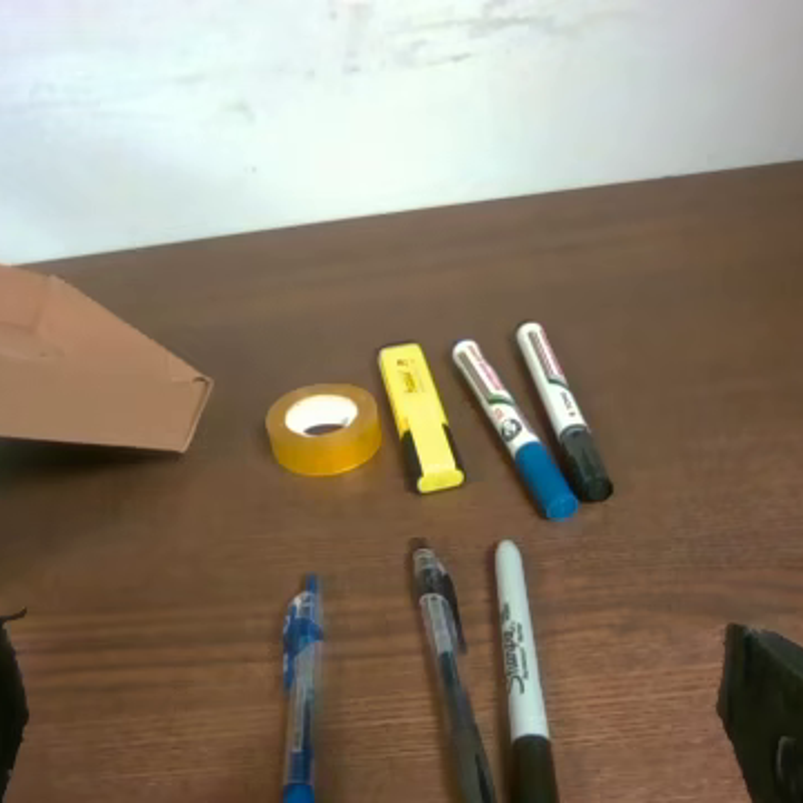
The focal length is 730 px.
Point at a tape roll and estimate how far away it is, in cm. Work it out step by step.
Location: (324, 420)
Edges: (268, 429), (380, 429)
Size in the image = 380 - 268 = 112 px
Physical size ≈ 5.7 cm
Distance from the camera = focal length × physical size / size in the image = 730 × 5.7 / 112 = 37.2 cm
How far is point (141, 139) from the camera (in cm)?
55.9
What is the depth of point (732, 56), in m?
0.545
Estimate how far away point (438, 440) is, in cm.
34.9
